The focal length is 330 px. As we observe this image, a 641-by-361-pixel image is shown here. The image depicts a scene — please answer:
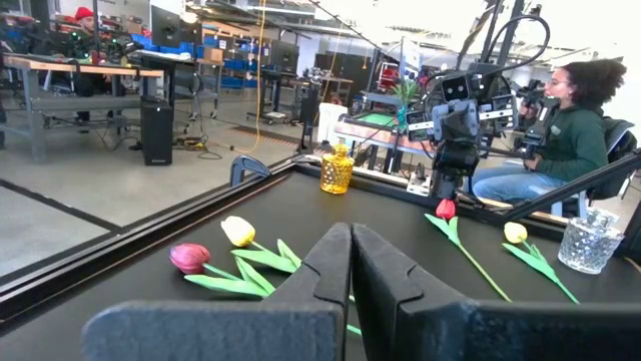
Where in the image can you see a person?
(575, 130)

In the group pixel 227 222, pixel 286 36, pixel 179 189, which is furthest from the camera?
pixel 286 36

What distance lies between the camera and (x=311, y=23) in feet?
15.406

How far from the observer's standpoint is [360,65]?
4574 millimetres

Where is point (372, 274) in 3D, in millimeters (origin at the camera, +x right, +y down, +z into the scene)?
(12, 21, 76)

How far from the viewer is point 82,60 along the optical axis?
9.490 feet

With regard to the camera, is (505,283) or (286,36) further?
(286,36)

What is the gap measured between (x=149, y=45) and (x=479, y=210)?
4346 mm

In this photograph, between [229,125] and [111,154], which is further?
[229,125]

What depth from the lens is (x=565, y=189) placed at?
2.086 feet

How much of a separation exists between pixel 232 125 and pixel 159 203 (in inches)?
127.49

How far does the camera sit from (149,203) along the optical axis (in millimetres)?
2427

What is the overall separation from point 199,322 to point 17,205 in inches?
112.87

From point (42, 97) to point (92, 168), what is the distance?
756 millimetres

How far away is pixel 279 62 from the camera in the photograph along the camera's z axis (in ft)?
16.053

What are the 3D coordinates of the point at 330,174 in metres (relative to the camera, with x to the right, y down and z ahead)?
(0.016, -0.018, 0.701)

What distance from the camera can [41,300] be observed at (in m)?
0.304

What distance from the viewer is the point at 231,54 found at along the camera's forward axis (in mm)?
5122
